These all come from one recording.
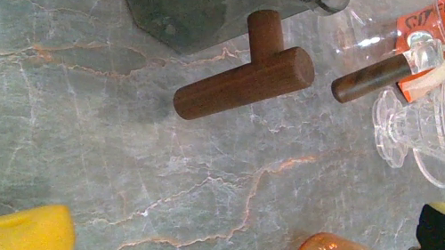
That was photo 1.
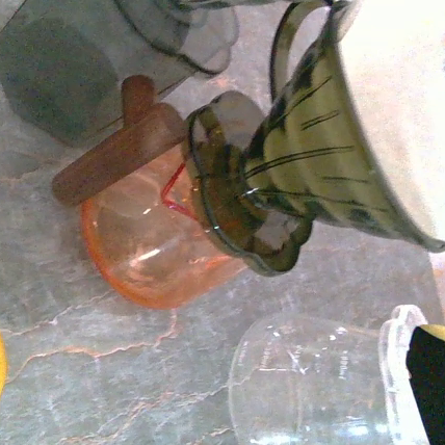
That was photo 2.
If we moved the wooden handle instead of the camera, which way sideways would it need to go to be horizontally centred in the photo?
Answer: right
